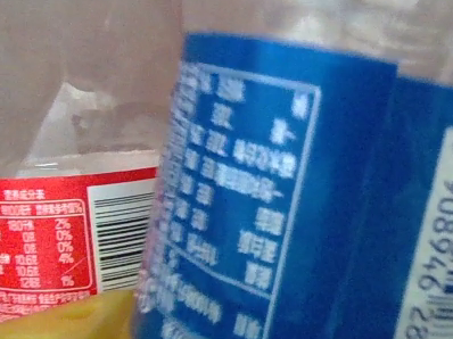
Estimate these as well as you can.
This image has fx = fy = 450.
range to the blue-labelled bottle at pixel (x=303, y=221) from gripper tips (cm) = 5.0
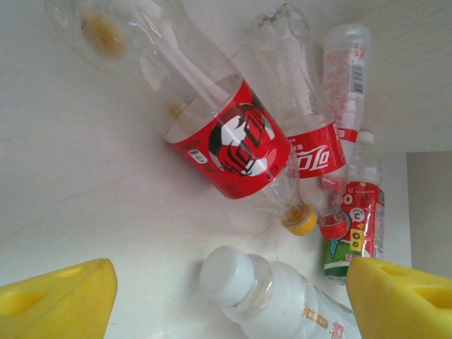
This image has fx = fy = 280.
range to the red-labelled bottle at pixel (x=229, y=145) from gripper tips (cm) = 9.9
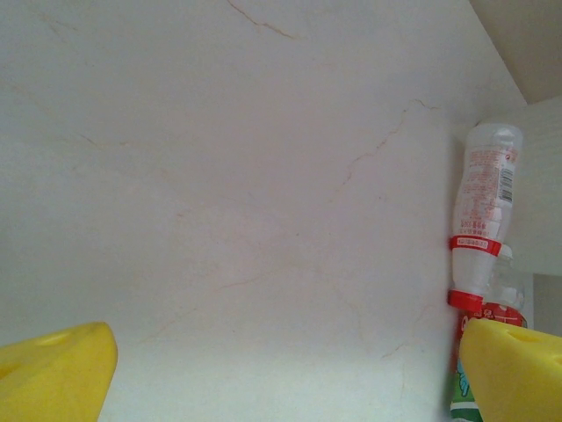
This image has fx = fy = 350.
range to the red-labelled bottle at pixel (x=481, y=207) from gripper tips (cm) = 33.8
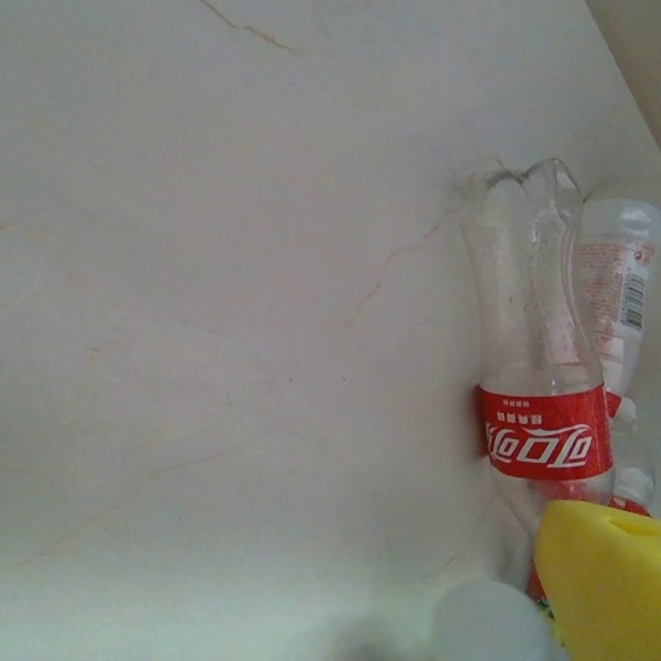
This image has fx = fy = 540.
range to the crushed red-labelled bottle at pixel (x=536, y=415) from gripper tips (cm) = 23.0
